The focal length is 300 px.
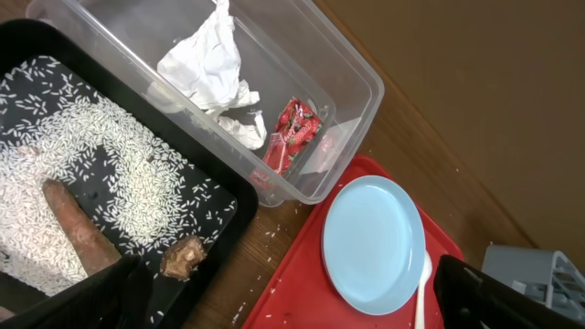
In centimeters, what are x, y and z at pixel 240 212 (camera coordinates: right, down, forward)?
(-5.8, 5.2, 33.3)

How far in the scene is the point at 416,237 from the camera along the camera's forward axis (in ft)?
1.460

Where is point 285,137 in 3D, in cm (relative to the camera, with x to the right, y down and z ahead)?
(-0.9, -3.5, 37.2)

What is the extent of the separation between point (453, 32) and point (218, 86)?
0.333m

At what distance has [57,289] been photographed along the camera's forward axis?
253 millimetres

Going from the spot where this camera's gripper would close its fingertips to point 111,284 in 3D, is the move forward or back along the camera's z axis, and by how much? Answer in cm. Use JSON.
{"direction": "back", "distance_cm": 1.9}

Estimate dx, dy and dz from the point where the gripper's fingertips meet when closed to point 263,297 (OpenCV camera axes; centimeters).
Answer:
(-3.2, 11.6, 24.0)

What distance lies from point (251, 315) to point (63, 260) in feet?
0.619

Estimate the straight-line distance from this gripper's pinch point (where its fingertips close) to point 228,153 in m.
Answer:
0.208

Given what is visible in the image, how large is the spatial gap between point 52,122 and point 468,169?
2.098 ft

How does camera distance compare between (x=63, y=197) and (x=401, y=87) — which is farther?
(x=401, y=87)

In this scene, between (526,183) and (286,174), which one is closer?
(286,174)

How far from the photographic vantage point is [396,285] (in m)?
0.422

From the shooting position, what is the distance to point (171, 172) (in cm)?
31.6

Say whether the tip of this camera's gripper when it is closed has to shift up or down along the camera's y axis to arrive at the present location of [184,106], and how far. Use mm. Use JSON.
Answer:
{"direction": "up", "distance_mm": 82}

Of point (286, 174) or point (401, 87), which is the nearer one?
point (286, 174)

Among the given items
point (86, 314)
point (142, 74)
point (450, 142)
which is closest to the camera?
point (86, 314)

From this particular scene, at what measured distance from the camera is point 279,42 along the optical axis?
39.7 cm

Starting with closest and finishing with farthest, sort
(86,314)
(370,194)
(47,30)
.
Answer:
(86,314) < (47,30) < (370,194)

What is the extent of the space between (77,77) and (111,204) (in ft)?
0.432

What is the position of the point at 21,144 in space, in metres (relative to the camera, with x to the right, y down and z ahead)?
(-0.242, -0.019, 0.262)

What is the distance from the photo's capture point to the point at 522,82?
412mm

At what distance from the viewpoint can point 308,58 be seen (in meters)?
0.389

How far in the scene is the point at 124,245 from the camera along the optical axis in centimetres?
28.2

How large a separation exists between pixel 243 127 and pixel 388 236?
0.864ft

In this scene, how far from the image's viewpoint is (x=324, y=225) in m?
0.380

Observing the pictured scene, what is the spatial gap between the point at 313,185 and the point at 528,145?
0.409 meters
